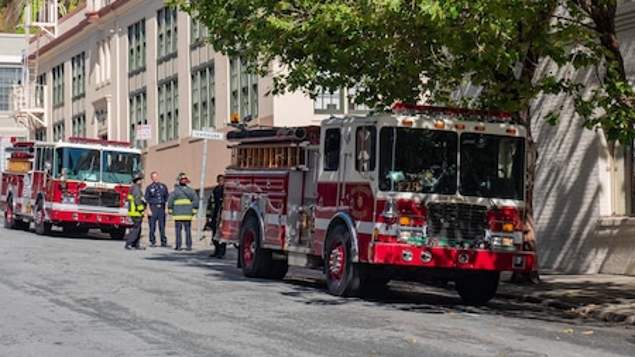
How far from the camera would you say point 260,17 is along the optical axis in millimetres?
20439

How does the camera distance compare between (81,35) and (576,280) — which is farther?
(81,35)

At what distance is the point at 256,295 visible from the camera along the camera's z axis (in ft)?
63.2

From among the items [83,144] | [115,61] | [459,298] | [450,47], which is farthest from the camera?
[115,61]

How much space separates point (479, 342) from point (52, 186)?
2324 centimetres

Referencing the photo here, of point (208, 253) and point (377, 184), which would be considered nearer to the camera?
point (377, 184)

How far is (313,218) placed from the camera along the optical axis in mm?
20818

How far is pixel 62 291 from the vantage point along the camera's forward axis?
19.2 m

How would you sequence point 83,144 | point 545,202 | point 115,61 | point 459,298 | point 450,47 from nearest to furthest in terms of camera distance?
point 450,47
point 459,298
point 545,202
point 83,144
point 115,61

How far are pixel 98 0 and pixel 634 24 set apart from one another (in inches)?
1411

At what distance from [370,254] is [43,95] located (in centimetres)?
5123

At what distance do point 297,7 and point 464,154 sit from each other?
135 inches

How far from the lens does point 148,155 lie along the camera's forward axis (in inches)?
2033

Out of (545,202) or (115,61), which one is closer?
(545,202)

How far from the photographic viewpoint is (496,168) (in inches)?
767

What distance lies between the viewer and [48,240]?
33525 millimetres

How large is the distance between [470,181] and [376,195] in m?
1.44

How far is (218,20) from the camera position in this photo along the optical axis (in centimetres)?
2164

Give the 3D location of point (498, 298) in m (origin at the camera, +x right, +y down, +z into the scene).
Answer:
(2.81, 1.86, 21.16)

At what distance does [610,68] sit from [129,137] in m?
37.5

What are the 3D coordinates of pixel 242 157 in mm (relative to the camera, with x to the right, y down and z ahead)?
(-1331, -373, 23927)

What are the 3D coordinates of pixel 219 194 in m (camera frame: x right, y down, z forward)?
(-2.14, 0.34, 29.55)

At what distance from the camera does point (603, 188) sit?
83.8 ft
